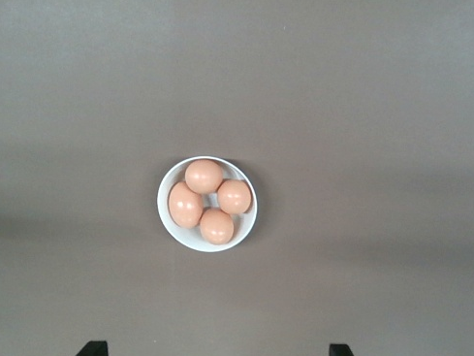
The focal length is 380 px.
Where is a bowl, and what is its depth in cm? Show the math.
Location: (187, 237)
Edges: (157, 204), (257, 204)
Size in pixels = 257 - 157 = 100 px
Physical size ~ 12.1 cm
Distance from the camera = focal length * physical size / size in pixels = 380 * 12.1 / 100 = 46.0 cm
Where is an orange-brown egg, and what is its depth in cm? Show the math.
Location: (217, 223)
Edges: (200, 219), (233, 235)
Size in pixels = sqrt((233 - 200)**2 + (235 - 219)**2) = 37 px
Physical size ~ 4.4 cm
Distance from the camera = focal length * physical size / size in pixels = 380 * 4.4 / 37 = 45.2 cm
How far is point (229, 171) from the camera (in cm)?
46.7
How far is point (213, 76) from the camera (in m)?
0.439
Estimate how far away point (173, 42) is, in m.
0.429
